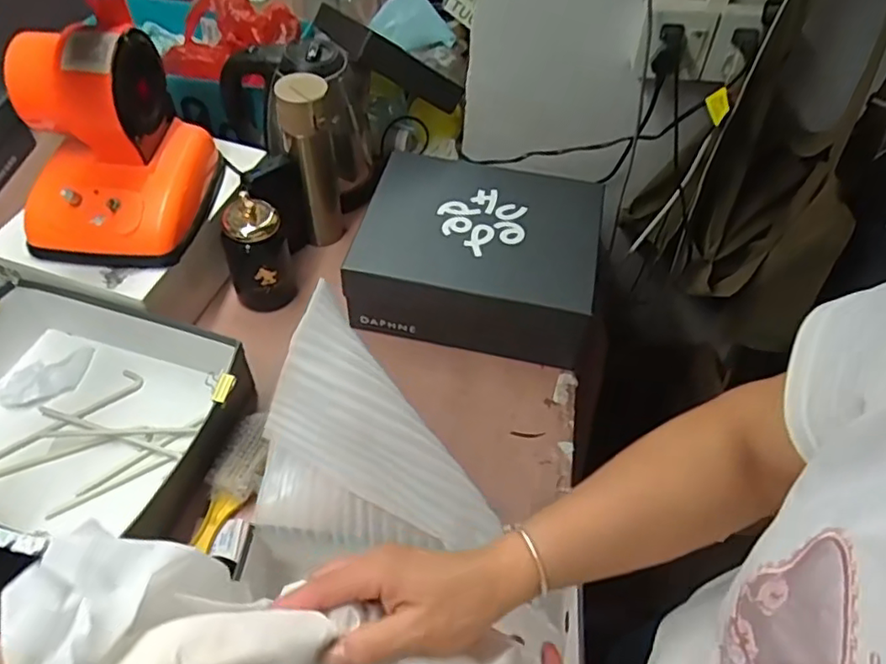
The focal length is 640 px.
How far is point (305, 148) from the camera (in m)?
0.835
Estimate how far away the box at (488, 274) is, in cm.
84.5
